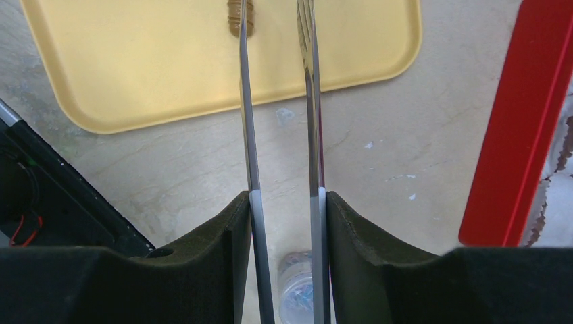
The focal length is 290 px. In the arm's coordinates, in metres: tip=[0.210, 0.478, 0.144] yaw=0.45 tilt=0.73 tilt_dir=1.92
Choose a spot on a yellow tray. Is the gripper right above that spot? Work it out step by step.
Yellow tray: at (140, 55)
Going straight down, the gripper lands at: (279, 159)
Error right in the picture: about -0.116 m
Error up in the picture: about 0.091 m
Picture right, in the arm's axes = (cos(yaw), sin(yaw)) = (cos(0.45), sin(0.45)) = (0.900, 0.435)
Picture up, in the arm's axes = (-sin(yaw), cos(yaw)) = (-0.435, 0.900)
Move = error right * picture right + error up * picture up = -0.116 * (0.900, 0.435) + 0.091 * (-0.435, 0.900) = (-0.144, 0.031) m
Target = tip + move = (0.210, 0.478) + (-0.144, 0.031) = (0.066, 0.509) m
Length of the move = sqrt((-0.144)^2 + 0.031^2) = 0.147 m
Lined up (within 0.02 m)? 0.147 >= 0.02, so no
